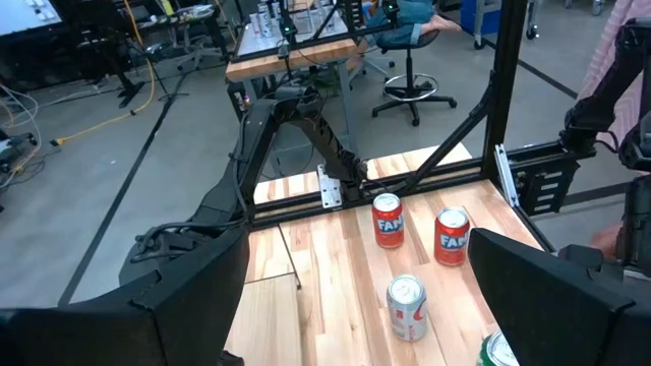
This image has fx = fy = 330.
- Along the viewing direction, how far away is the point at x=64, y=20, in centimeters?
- about 300.1 cm
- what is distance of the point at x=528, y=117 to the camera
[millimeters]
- about 2285 mm
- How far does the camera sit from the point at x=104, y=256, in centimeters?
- about 186.3 cm
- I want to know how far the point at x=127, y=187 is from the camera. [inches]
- about 94.1 in
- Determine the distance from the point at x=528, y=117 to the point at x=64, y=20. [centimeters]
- about 403.2 cm
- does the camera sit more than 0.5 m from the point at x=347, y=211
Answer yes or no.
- yes
